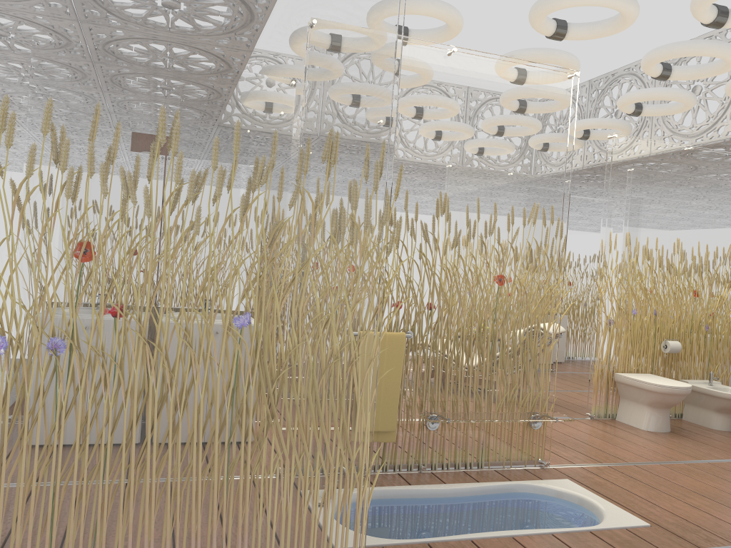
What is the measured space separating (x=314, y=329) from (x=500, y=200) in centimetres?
204

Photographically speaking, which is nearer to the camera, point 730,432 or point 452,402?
point 452,402

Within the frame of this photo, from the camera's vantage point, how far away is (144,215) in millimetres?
2138

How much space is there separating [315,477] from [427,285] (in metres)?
1.73

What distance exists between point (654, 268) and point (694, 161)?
43.8 inches

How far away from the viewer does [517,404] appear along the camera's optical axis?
406cm

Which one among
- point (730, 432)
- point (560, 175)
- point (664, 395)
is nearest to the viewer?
point (560, 175)

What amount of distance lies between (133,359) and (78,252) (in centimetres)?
40

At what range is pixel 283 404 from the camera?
231 centimetres

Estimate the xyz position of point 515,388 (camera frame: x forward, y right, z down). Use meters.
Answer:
(4.05, 0.96, 0.73)

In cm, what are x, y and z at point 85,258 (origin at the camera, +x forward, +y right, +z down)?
(209, -92, -5)

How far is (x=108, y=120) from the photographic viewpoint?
2094 mm

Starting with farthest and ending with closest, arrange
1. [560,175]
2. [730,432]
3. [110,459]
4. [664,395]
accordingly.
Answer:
[730,432], [664,395], [560,175], [110,459]

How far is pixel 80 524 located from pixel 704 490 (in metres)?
3.60

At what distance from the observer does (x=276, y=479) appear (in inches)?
91.0

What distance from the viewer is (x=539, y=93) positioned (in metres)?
4.03

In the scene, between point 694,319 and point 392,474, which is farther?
point 694,319

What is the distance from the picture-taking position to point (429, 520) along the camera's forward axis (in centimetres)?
325

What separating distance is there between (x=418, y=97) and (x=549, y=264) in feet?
4.46

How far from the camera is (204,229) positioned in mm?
2202

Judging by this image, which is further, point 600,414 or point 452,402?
point 600,414

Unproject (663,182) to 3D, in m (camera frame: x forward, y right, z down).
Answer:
(5.91, 2.78, -0.86)

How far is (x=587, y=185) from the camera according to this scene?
398 inches
